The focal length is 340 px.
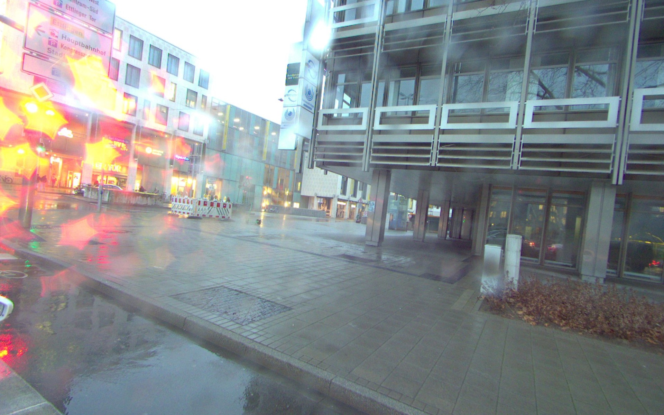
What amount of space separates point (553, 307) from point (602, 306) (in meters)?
0.99

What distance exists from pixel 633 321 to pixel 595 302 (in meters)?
0.53

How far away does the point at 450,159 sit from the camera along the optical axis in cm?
1243

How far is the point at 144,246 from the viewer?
8624 mm

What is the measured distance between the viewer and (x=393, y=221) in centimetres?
4264

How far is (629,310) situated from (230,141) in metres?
62.2

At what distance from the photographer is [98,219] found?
13133 mm

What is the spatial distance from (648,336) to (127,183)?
57529 millimetres

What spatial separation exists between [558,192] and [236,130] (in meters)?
57.5

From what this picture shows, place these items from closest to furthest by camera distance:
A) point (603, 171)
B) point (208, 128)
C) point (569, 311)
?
point (569, 311)
point (603, 171)
point (208, 128)

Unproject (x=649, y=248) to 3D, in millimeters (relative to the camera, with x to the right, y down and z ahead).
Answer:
(23425, 2270, 25257)

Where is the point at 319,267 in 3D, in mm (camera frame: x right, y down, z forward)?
(-335, 1168, 8115)

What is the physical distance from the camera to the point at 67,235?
908 cm

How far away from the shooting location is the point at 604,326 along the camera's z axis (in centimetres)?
521

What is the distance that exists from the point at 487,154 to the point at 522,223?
408 centimetres

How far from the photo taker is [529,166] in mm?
10472

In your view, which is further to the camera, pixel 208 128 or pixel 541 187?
pixel 208 128

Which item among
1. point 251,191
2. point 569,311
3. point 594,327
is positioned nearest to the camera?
point 594,327

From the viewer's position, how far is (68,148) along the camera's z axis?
4142 centimetres

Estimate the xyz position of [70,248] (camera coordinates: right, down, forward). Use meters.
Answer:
(-5.78, 0.66, 7.49)

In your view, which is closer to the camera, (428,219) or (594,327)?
(594,327)

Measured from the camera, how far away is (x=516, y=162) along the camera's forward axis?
414 inches

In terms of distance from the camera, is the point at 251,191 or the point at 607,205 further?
the point at 251,191
